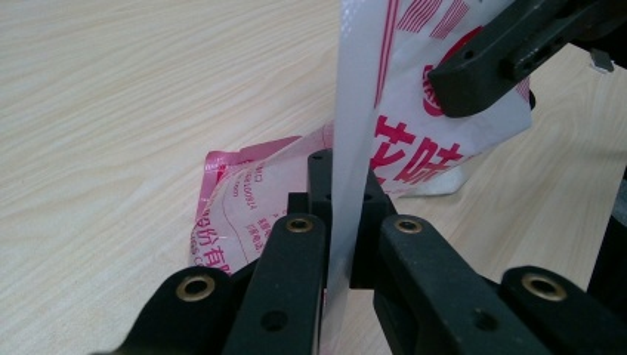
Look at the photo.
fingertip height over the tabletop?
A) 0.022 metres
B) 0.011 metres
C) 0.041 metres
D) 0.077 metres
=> D)
